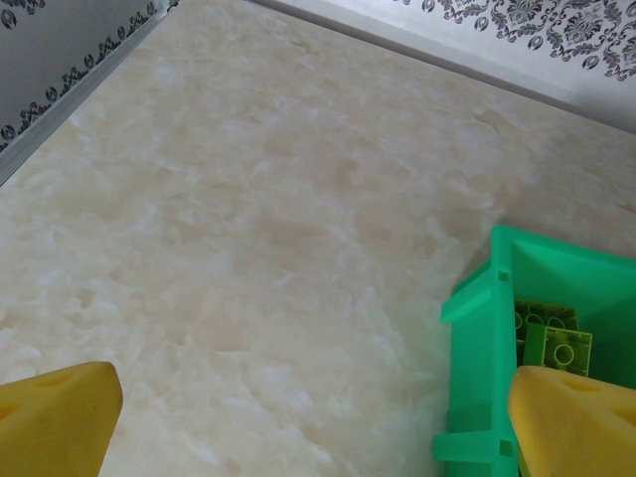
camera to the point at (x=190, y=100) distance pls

About 0.362 meters from the camera.

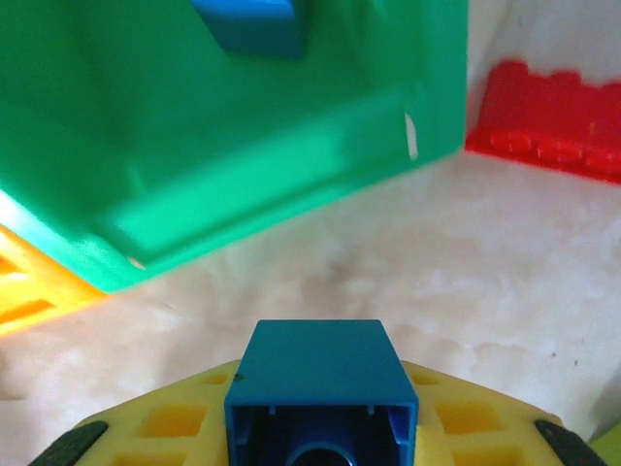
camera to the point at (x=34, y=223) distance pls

About 0.093 meters from the camera.

